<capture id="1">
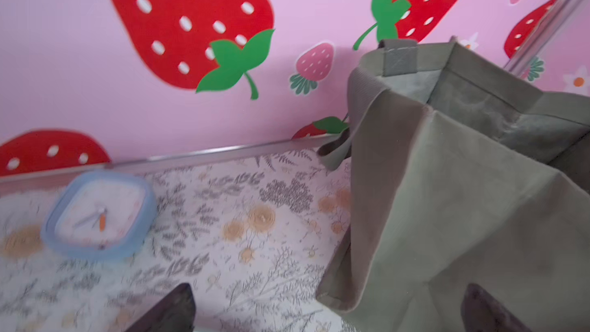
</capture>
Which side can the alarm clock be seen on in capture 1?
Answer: left
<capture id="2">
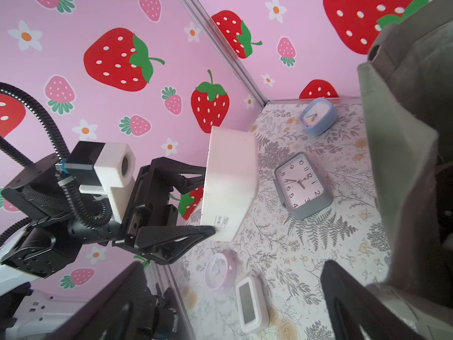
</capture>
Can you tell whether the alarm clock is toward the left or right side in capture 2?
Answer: right
